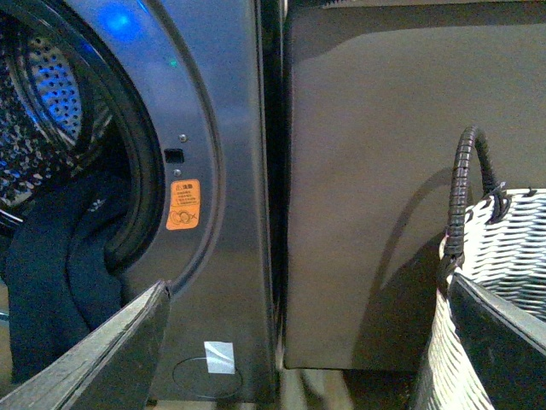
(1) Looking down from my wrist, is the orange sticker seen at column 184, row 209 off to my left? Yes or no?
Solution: yes
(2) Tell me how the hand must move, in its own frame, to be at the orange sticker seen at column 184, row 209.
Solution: 9.7cm left, 10.1cm down and 21.8cm forward
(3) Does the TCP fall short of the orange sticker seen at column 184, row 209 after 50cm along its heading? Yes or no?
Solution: no
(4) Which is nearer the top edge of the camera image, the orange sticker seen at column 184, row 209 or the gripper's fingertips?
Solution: the orange sticker seen at column 184, row 209
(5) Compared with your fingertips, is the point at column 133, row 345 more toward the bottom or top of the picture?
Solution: bottom
